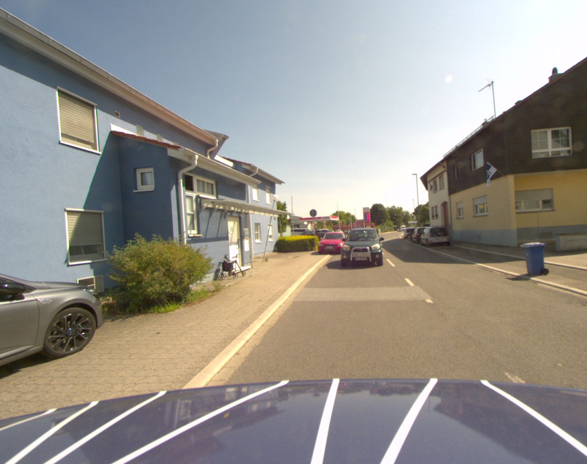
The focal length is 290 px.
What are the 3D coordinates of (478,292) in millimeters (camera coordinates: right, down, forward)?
(4707, 1539, 6686)

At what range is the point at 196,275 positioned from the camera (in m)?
7.07

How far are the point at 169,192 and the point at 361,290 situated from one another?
234 inches

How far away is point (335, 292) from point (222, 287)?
366 cm

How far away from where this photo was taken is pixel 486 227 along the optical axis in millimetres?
17671

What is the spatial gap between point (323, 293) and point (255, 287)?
2340 millimetres

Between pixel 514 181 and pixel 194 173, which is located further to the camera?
pixel 514 181

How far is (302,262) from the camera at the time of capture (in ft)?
51.1

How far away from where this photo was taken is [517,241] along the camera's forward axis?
14.6 m

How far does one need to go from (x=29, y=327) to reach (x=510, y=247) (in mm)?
19064

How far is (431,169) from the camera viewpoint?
88.9 feet

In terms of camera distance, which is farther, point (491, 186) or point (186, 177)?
point (491, 186)

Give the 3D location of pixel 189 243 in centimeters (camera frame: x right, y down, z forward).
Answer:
(-300, 36, 918)

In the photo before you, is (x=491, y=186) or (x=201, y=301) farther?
(x=491, y=186)

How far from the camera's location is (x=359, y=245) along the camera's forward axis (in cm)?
1252

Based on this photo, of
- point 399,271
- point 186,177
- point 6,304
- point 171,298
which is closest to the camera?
point 6,304

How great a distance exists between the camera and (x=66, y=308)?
169 inches

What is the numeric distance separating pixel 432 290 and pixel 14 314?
7787 mm

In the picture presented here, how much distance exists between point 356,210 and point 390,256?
62423mm

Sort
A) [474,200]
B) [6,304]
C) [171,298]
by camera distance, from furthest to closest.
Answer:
[474,200] → [171,298] → [6,304]

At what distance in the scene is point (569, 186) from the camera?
14.8 m

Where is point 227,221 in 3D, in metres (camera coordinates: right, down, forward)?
(-2.46, -0.40, 11.86)

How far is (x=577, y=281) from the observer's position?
6676mm
